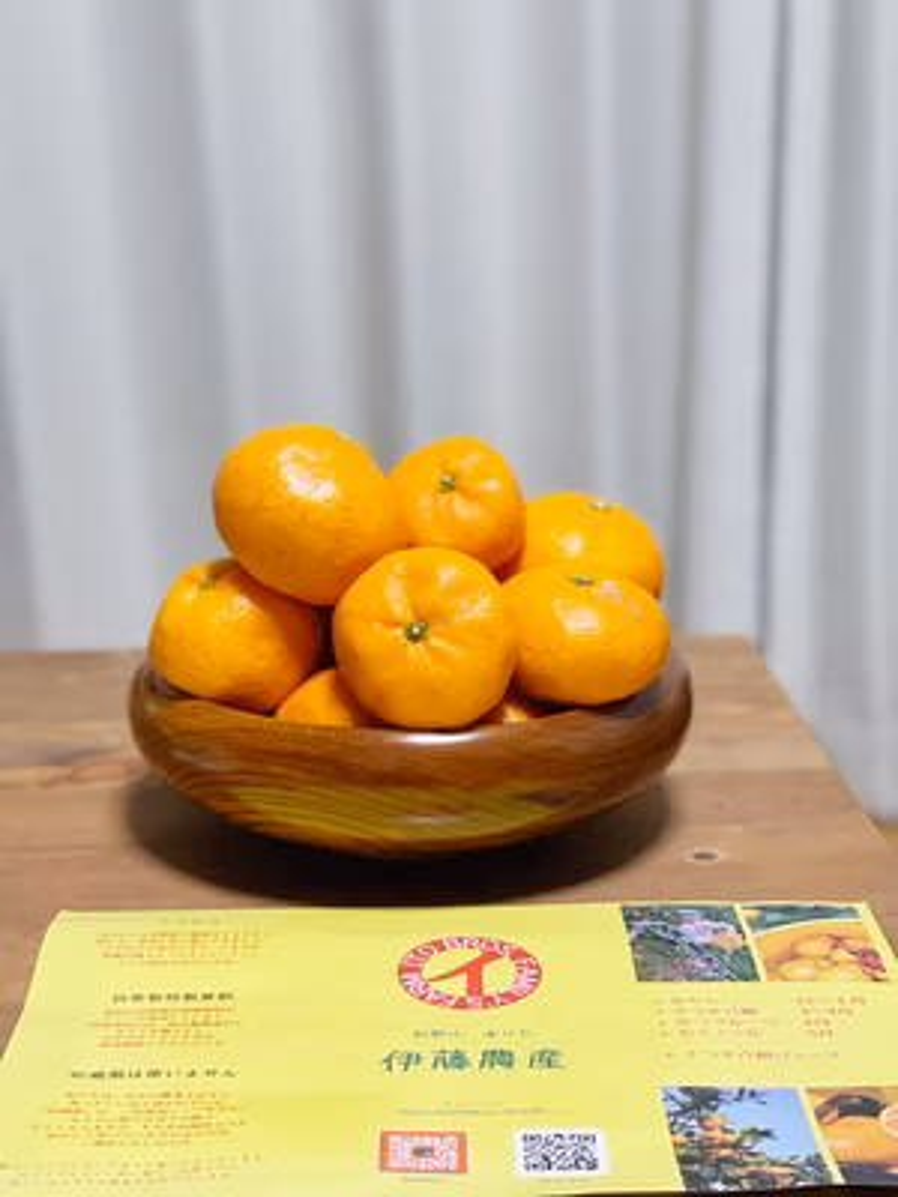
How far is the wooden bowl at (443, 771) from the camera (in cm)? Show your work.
Endpoints: (134, 742), (688, 731)
Physical span ≈ 23.1 cm
Span in the image = √((688 - 134)² + (742 - 731)²) = 554 px
Focal length ≈ 2210 px
Distance = focal length · physical span / span in the image = 2210 · 23.1 / 554 = 92.1 cm
